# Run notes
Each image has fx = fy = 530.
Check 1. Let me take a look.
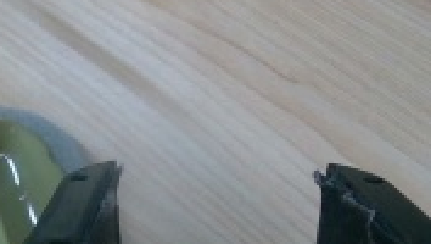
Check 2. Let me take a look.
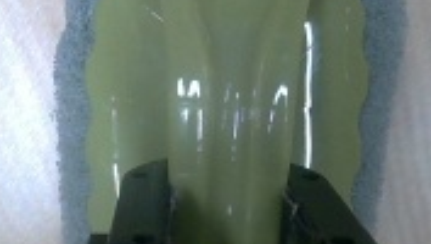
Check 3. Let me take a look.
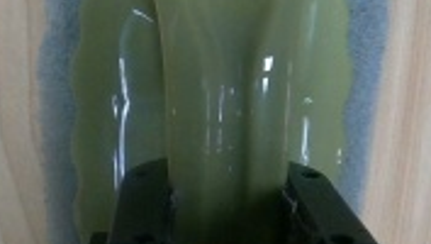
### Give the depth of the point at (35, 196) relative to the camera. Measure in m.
0.156m

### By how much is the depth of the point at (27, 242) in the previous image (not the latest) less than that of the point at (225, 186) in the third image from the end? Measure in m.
0.065m

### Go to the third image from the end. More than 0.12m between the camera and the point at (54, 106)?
yep

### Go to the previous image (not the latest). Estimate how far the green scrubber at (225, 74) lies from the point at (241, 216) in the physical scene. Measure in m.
0.024m

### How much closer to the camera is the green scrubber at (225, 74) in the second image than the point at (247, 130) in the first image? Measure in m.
0.157m

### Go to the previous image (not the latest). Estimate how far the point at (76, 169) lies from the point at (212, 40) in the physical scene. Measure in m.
0.046m

